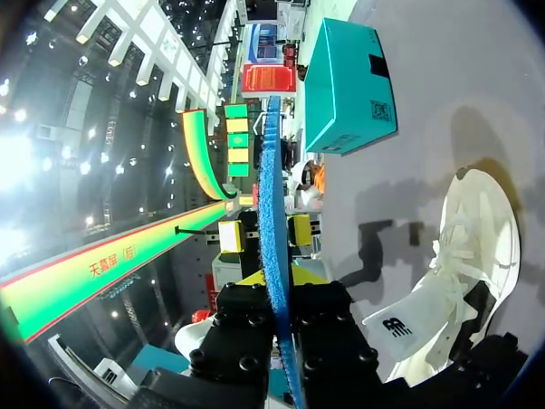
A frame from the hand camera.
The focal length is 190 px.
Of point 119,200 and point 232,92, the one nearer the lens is point 119,200.
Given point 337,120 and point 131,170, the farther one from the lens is point 131,170.
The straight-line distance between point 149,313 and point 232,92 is 979cm.
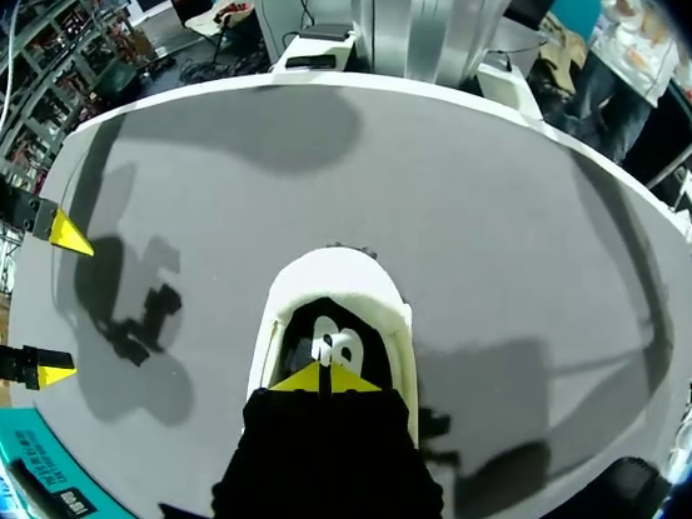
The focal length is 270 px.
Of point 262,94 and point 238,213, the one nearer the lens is point 238,213.
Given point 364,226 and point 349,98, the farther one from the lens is point 349,98.
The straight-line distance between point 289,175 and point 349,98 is 13cm.
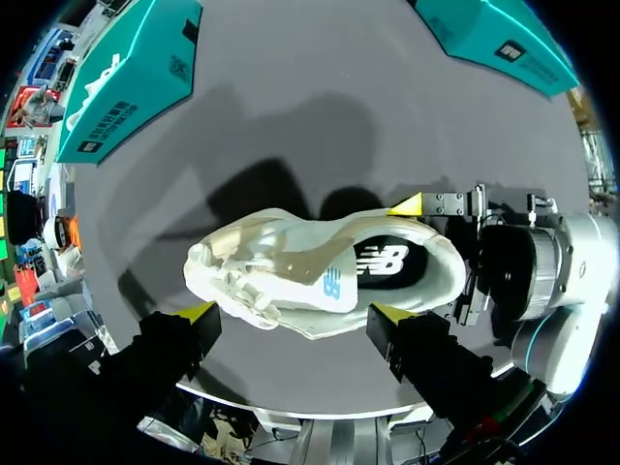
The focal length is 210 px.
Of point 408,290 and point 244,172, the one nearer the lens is point 408,290.
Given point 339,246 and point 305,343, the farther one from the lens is point 305,343.
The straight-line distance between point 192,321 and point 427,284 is 17cm.
